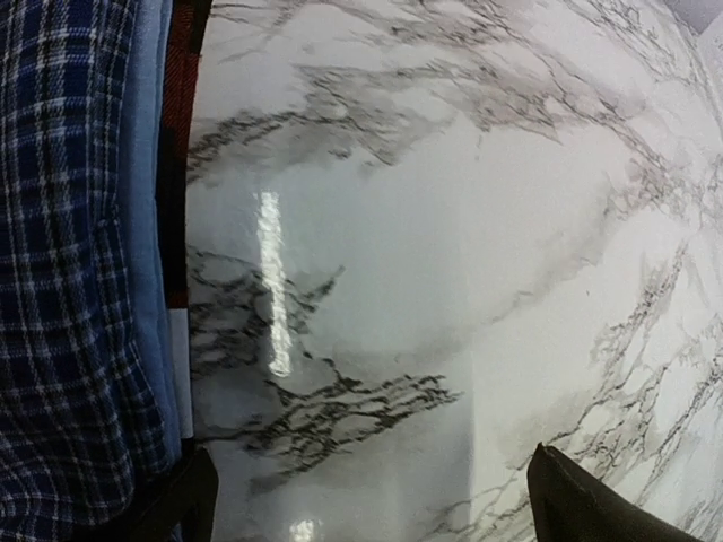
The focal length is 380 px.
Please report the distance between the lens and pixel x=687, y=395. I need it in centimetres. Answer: about 18.0 centimetres
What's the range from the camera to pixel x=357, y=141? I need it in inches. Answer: about 4.7 inches
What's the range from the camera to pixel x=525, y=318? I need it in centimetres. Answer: about 13.6 centimetres
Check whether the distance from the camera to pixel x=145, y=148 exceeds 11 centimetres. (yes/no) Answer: no
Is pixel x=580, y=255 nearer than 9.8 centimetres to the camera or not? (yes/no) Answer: no
